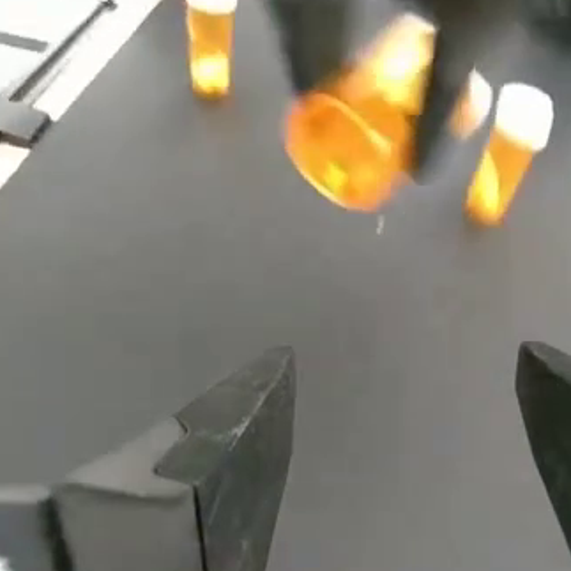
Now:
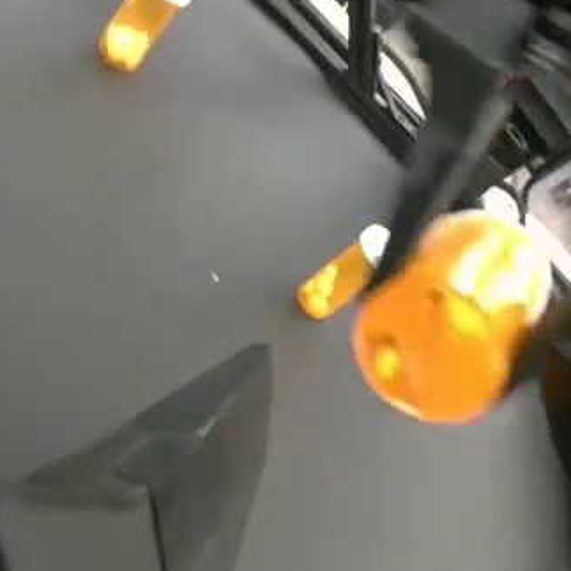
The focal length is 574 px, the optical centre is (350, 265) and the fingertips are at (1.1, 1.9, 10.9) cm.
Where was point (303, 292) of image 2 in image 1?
[469, 207]
